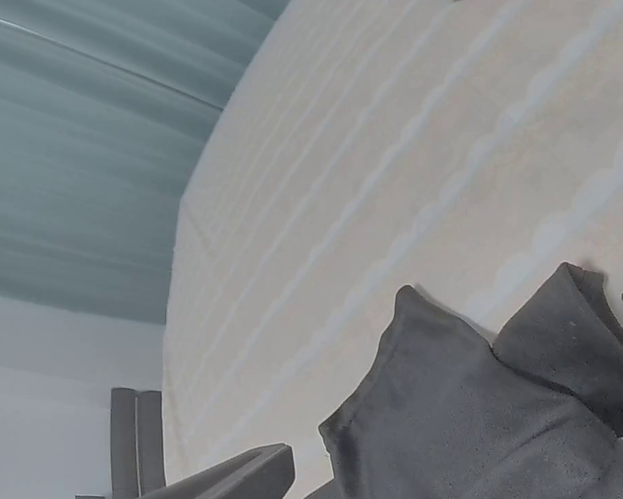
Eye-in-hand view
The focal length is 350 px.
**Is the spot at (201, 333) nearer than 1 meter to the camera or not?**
yes

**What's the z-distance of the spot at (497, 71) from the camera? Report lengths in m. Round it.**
0.20 meters

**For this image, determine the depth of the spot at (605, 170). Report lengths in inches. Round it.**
5 inches

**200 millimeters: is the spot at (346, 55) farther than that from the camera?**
yes

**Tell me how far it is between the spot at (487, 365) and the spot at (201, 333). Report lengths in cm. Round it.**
64 centimeters

